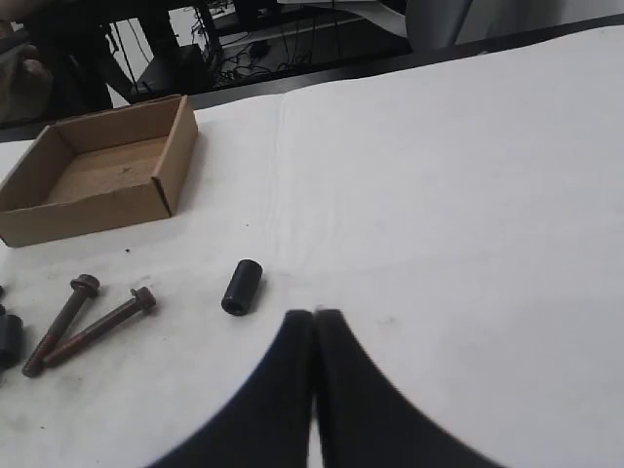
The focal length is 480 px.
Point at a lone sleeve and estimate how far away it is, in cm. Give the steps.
Pixel: (241, 287)
Edge pixels: (231, 314), (255, 261)
Span in pixels = √((255 − 231)² + (314 − 261)²) = 58 px
Physical span ≈ 3.8 cm
Depth = focal length × physical span ÷ span in pixels = 480 × 3.8 ÷ 58 = 31.4 cm
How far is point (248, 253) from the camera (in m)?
0.351
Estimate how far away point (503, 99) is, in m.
0.440
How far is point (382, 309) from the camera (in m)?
0.288
